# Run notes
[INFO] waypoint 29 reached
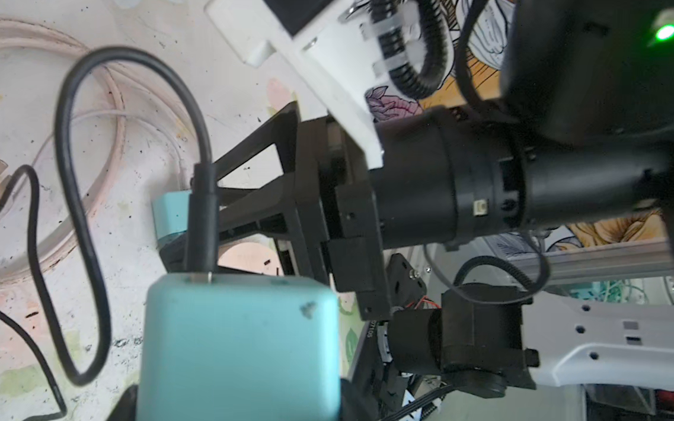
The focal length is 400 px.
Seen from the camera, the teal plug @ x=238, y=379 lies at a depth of eight centimetres.
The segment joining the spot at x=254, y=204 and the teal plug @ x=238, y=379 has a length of nine centimetres.
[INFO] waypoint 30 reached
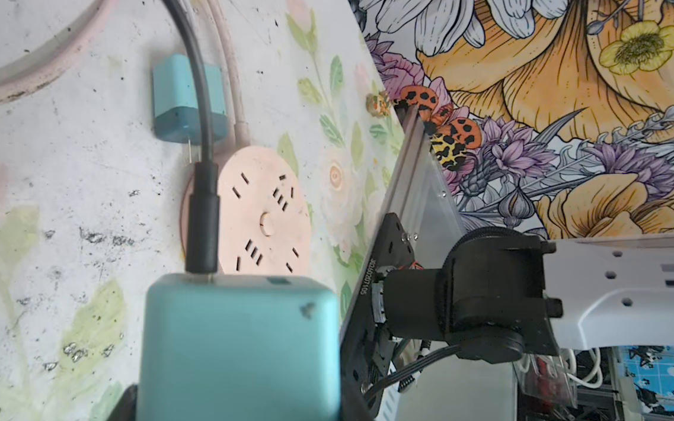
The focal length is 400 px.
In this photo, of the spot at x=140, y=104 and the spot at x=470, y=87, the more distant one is the spot at x=470, y=87.
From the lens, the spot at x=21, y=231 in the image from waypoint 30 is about fifteen centimetres away.
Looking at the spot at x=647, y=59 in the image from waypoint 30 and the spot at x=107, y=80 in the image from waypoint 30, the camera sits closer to the spot at x=107, y=80 in the image from waypoint 30.
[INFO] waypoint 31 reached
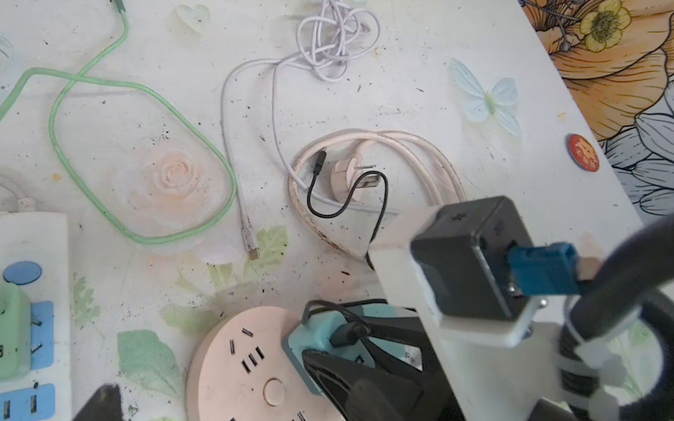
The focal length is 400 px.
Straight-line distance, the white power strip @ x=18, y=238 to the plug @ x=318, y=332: nineteen centimetres.
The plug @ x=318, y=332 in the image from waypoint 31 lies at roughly twenty-four centimetres from the camera.
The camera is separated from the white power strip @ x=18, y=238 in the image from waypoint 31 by twenty centimetres.
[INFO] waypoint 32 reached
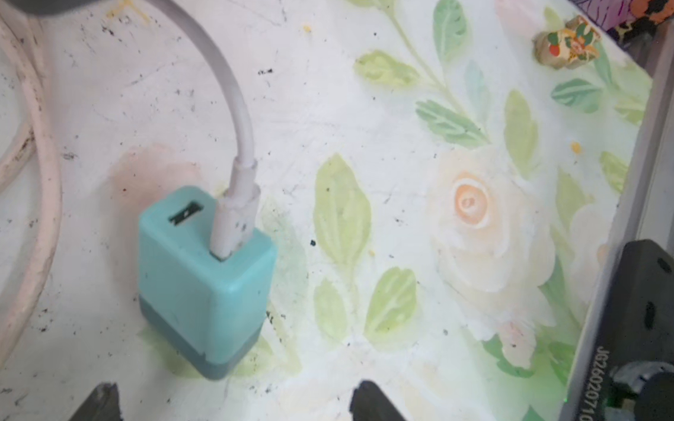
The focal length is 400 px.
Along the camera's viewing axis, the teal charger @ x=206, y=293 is eleven centimetres out.
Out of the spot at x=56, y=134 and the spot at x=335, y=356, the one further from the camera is the spot at x=335, y=356.
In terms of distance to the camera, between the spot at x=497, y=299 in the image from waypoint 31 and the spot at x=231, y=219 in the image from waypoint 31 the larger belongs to the spot at x=231, y=219 in the image from waypoint 31.
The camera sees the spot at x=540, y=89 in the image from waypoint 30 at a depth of fifty-nine centimetres.
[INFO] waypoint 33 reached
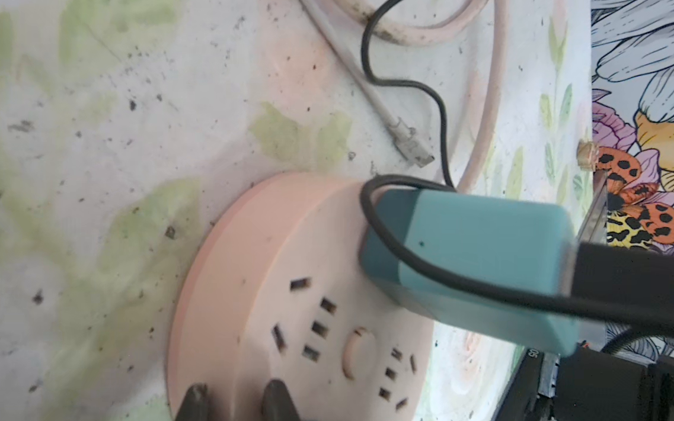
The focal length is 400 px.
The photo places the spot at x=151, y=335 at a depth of ten centimetres.
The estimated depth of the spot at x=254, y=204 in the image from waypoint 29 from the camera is sixteen centimetres.
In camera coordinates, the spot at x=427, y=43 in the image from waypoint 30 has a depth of fifty-eight centimetres.
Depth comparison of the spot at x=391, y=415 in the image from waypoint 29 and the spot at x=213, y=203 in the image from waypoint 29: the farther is the spot at x=391, y=415 in the image from waypoint 29.
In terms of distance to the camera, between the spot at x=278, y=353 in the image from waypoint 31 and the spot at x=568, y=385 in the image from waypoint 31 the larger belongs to the spot at x=278, y=353 in the image from waypoint 31.
